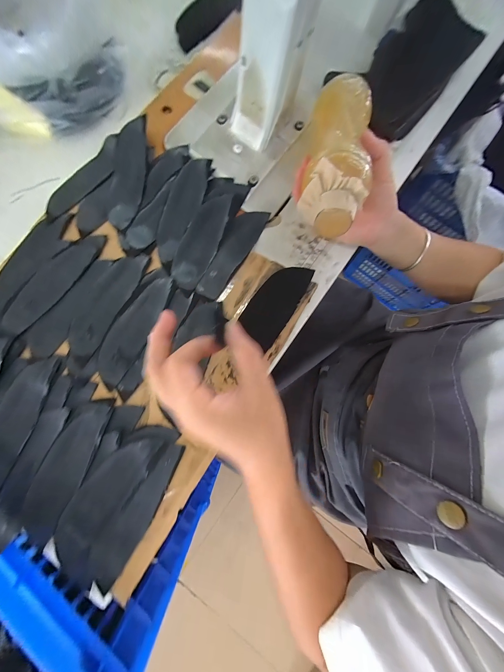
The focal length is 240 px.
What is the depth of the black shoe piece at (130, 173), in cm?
30.7
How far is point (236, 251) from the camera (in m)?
0.30
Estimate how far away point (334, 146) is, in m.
0.23
